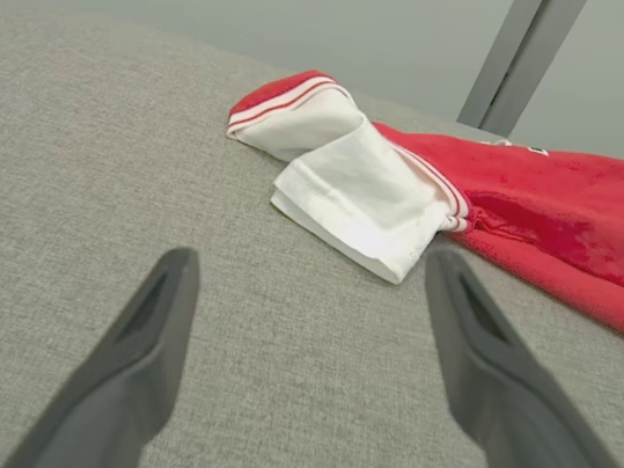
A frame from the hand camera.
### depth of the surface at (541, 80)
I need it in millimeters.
around 710 millimeters

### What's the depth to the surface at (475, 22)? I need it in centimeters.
around 67.5 centimeters

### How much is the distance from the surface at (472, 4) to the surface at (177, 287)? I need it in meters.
around 0.668 meters

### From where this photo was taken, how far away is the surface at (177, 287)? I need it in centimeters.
around 9.2 centimeters

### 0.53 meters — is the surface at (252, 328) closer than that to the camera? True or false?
true

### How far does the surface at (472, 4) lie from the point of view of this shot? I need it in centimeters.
around 66.2 centimeters

